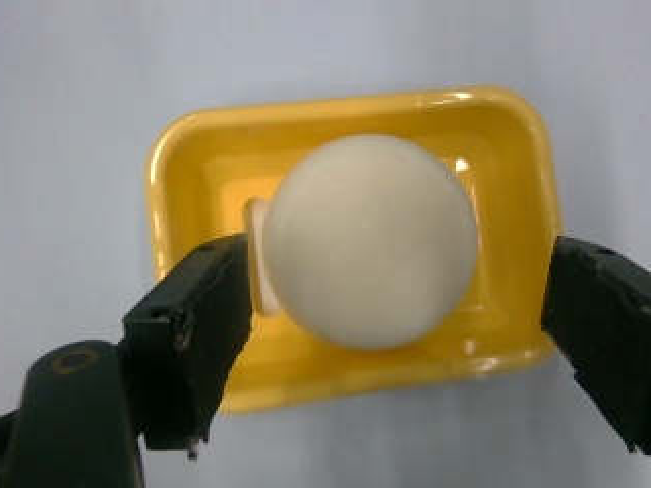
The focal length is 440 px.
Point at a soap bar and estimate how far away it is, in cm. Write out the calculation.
Position in the image: (371, 238)
Edge pixels: (349, 136), (377, 347)
Size in pixels = √((377 − 349)² + (347 − 136)²) = 213 px
Actual size ≈ 6.2 cm
Distance from the camera = focal length × actual size / size in pixels = 440 × 6.2 / 213 = 12.8 cm
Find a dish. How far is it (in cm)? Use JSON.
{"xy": [190, 153], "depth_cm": 14.3}
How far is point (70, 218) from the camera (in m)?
0.164
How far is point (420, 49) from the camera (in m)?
0.181
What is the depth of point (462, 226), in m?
0.129
